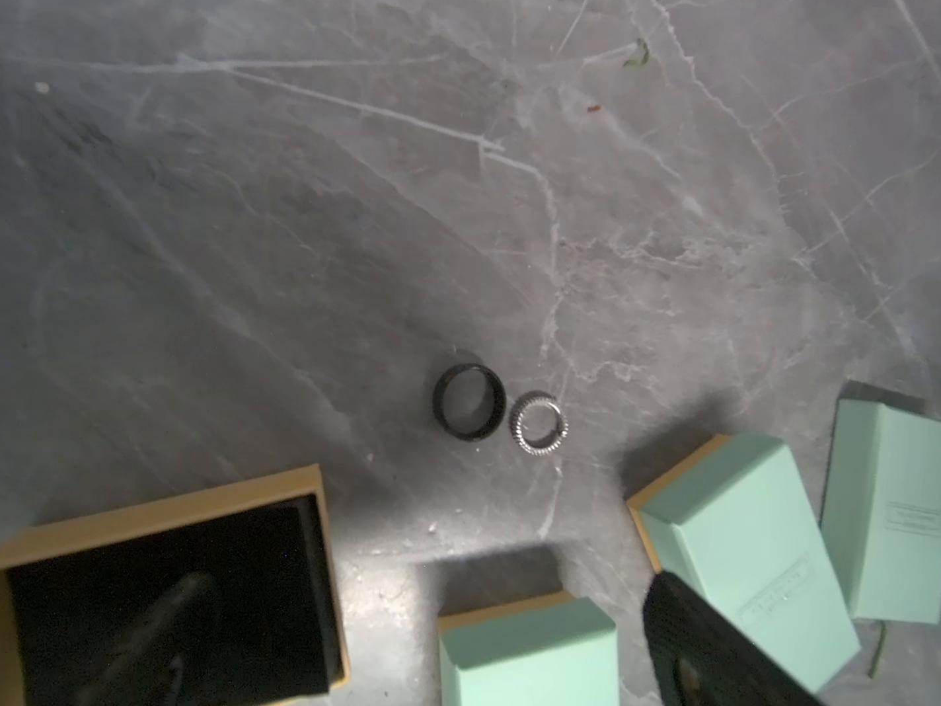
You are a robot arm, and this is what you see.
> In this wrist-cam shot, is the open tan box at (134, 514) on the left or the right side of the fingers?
Left, that's it.
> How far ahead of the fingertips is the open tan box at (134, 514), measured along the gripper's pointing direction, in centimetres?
Around 2 centimetres forward.
